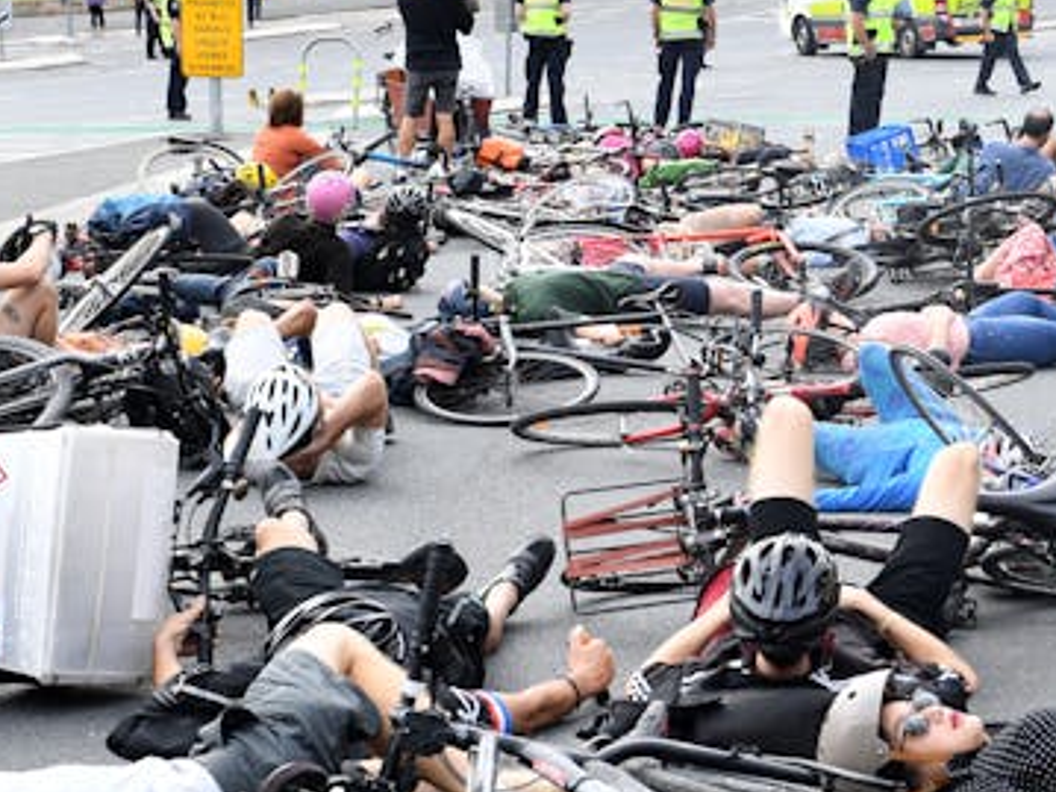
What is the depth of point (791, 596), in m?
6.898
